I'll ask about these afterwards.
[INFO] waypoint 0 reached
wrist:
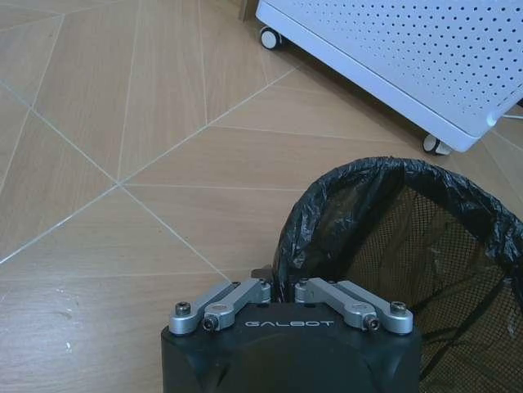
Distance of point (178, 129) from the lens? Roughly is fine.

approximately 572 millimeters

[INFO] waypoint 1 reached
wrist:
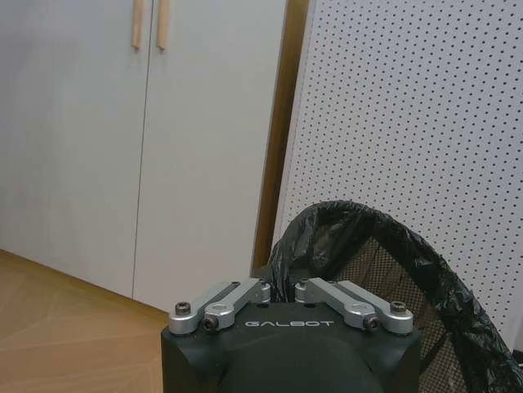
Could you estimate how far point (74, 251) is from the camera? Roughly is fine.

approximately 1047 millimeters

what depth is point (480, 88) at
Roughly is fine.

approximately 587 millimeters

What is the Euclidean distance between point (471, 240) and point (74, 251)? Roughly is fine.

approximately 1106 millimeters

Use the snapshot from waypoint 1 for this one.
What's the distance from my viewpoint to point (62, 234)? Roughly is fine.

approximately 1054 millimeters

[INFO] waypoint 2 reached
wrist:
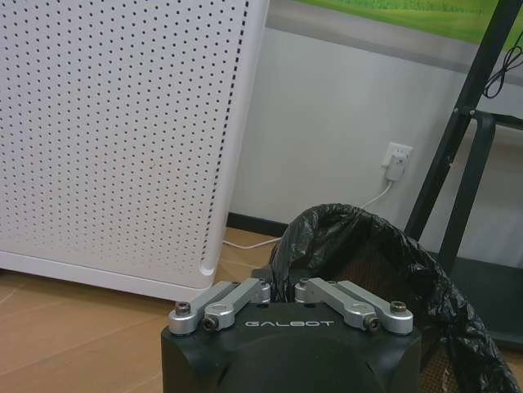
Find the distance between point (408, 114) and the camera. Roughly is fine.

approximately 1044 millimeters

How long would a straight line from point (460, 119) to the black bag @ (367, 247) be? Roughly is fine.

approximately 814 millimeters

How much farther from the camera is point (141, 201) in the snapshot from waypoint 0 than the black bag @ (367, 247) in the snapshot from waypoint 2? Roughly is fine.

172 millimeters

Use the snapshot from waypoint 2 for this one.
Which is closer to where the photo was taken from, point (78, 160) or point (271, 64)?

point (78, 160)

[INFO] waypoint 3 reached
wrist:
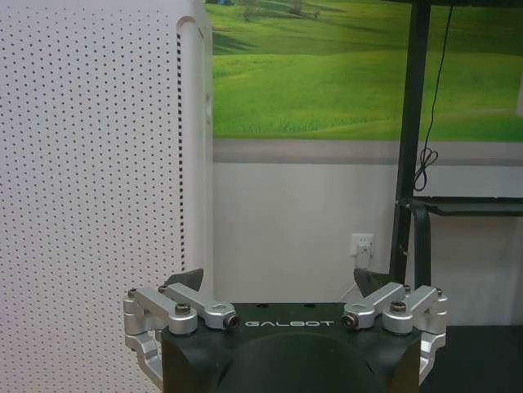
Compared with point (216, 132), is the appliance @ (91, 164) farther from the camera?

no

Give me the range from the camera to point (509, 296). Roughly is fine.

approximately 1226 millimeters

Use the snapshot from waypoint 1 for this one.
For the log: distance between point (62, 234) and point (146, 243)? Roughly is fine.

approximately 337 millimeters

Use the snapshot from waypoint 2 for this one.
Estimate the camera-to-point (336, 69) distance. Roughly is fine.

approximately 1003 millimeters

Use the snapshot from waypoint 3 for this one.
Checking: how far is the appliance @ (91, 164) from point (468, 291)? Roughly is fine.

approximately 1337 millimeters

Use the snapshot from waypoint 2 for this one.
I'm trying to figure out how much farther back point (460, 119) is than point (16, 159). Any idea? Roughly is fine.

approximately 323 millimeters

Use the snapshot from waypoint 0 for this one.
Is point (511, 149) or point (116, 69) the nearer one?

point (116, 69)

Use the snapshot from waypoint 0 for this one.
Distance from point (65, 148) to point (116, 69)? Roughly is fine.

approximately 212 millimeters

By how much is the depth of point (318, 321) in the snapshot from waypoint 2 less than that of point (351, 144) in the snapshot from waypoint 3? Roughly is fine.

970 millimeters

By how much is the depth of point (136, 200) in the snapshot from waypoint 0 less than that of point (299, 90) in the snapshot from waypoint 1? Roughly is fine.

235 millimeters

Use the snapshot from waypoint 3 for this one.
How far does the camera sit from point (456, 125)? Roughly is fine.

approximately 1117 millimeters

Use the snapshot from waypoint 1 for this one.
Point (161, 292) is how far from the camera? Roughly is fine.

approximately 947 millimeters

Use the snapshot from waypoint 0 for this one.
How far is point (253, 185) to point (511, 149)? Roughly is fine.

approximately 725 millimeters

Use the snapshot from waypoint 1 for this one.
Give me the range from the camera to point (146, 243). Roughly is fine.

approximately 944 millimeters

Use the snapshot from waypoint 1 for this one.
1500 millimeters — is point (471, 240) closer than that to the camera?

yes

